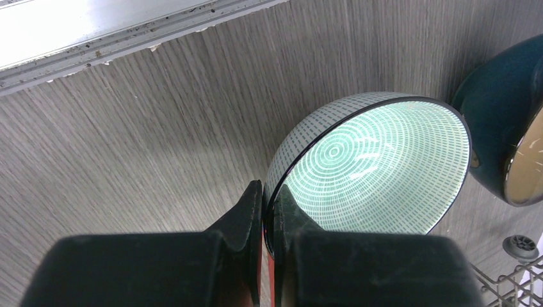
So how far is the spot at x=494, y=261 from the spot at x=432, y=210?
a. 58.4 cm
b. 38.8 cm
b.
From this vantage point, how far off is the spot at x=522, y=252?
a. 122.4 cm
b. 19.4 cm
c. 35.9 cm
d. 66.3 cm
c.
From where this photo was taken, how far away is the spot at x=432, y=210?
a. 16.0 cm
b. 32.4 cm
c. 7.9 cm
a.
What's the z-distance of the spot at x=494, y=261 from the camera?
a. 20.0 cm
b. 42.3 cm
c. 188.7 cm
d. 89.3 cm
b.
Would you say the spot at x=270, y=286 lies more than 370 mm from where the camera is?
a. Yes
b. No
b.
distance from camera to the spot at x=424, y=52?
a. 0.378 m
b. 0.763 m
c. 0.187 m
c.
